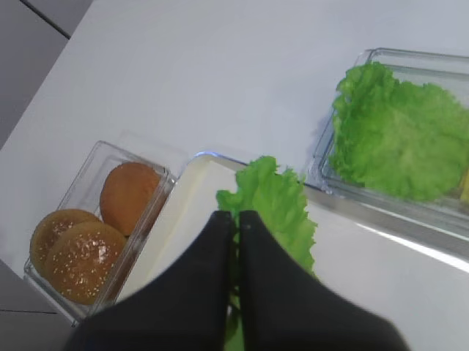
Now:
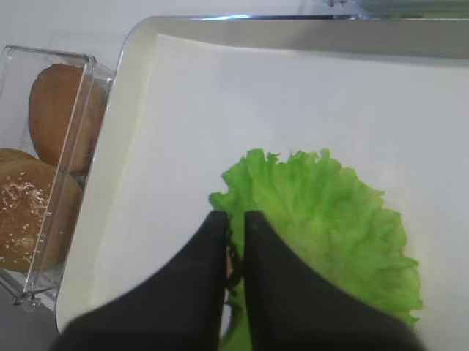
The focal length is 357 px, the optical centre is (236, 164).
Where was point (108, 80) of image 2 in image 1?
[172, 181]
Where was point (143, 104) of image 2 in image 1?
[189, 200]
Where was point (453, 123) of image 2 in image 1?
[373, 264]
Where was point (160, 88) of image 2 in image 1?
[204, 194]
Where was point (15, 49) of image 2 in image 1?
[105, 143]
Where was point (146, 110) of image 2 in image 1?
[190, 205]
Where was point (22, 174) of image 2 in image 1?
[98, 233]
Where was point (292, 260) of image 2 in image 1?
on the gripper
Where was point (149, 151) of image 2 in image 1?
[188, 234]
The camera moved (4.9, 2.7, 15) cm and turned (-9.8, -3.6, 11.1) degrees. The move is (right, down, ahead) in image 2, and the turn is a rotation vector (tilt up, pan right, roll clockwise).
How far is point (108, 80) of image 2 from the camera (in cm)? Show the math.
Same point in image 1: (172, 181)
Lens distortion: small
Corrected for the turn = (172, 181) rotated by (9.8, 3.6, -11.1) degrees = (193, 130)
Parallax in x = 193 - 108 = 85 px
Pixels from centre = 193 - 236 = -43 px
Depth = (focal length * move right - pixels from centre * move ahead) / parallax = (357 * 4.9 - (-43) * 15) / 85 = (1749.3 - (-645)) / 85 = 2394.3 / 85 = 28.2 cm
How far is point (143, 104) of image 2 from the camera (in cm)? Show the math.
Same point in image 1: (189, 200)
Lens distortion: small
Corrected for the turn = (189, 200) rotated by (9.8, 3.6, -11.1) degrees = (214, 145)
Parallax in x = 214 - 143 = 71 px
Pixels from centre = 214 - 236 = -22 px
Depth = (focal length * move right - pixels from centre * move ahead) / parallax = (357 * 4.9 - (-22) * 15) / 71 = (1749.3 - (-330)) / 71 = 2079.3 / 71 = 29.3 cm
